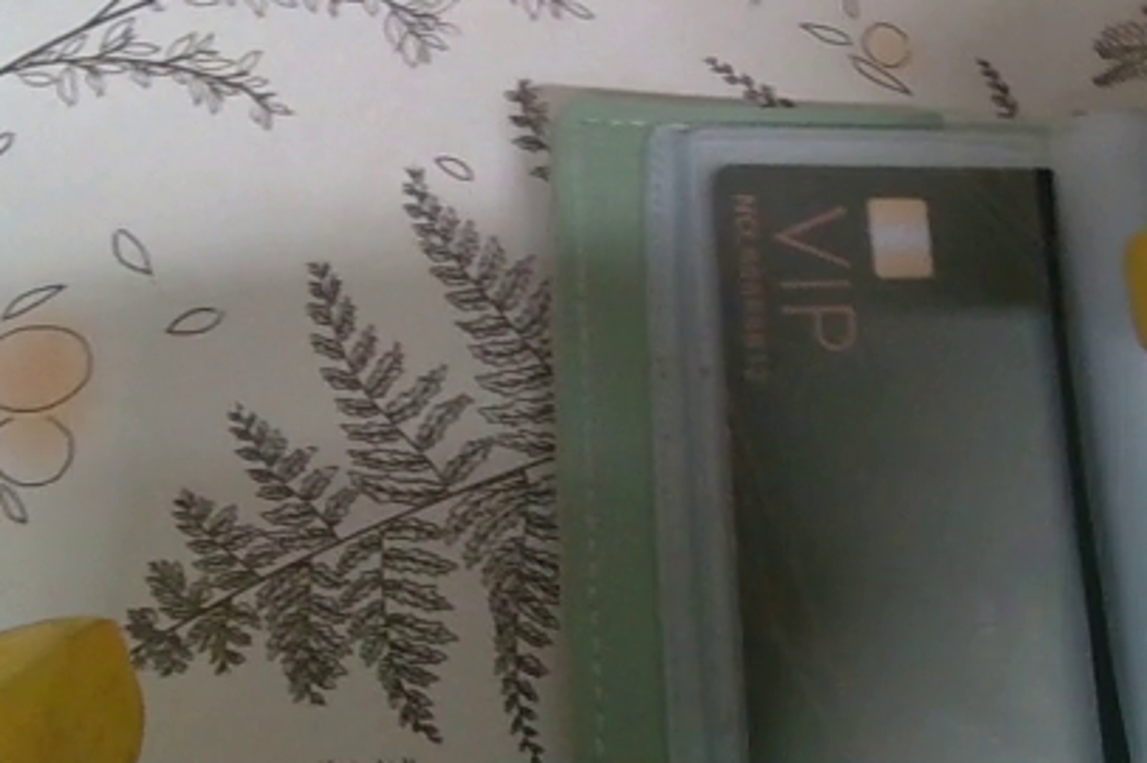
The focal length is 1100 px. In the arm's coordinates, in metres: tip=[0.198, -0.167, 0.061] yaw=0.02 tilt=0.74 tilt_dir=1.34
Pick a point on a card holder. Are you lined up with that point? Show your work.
Card holder: at (608, 512)
Spot straight below the gripper: (597, 625)
Offset right in the image: about 0.002 m
Offset up in the image: about 0.014 m
Image right, in the arm's axes = (cos(yaw), sin(yaw)) = (cos(0.02), sin(0.02)) = (1.000, 0.020)
Image up, in the arm's axes = (-sin(yaw), cos(yaw)) = (-0.020, 1.000)
Move = offset right * image right + offset up * image up = 0.002 * (1.000, 0.020) + 0.014 * (-0.020, 1.000) = (0.002, 0.014) m
Goal = tip + move = (0.198, -0.167) + (0.002, 0.014) = (0.200, -0.153) m
Length of the move = sqrt(0.002^2 + 0.014^2) = 0.014 m
Lined up (within 0.02 m)? 0.014 < 0.02, so yes
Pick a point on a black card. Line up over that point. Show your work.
Black card: at (905, 484)
Spot straight below the gripper: (597, 625)
Offset right in the image: about 0.039 m
Offset up in the image: about 0.016 m
Image right, in the arm's axes = (cos(yaw), sin(yaw)) = (cos(0.02), sin(0.02)) = (1.000, 0.020)
Image up, in the arm's axes = (-sin(yaw), cos(yaw)) = (-0.020, 1.000)
Move = offset right * image right + offset up * image up = 0.039 * (1.000, 0.020) + 0.016 * (-0.020, 1.000) = (0.039, 0.017) m
Goal = tip + move = (0.198, -0.167) + (0.039, 0.017) = (0.237, -0.150) m
Length of the move = sqrt(0.039^2 + 0.017^2) = 0.043 m
Already lined up (within 0.02 m)? 0.043 >= 0.02, so no
